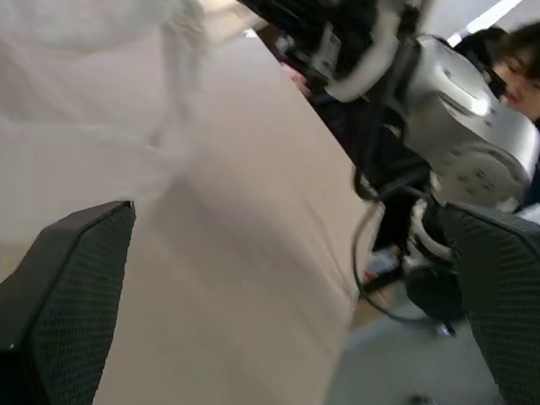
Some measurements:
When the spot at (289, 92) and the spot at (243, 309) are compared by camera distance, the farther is the spot at (289, 92).
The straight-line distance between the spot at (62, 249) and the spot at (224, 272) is 27.3cm.
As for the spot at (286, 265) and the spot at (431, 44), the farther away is the spot at (286, 265).
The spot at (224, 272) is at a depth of 33.8cm.
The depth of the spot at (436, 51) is 27.9cm.
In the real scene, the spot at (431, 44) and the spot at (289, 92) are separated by 45.1cm, point to point.
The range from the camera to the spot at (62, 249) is 6.9cm.
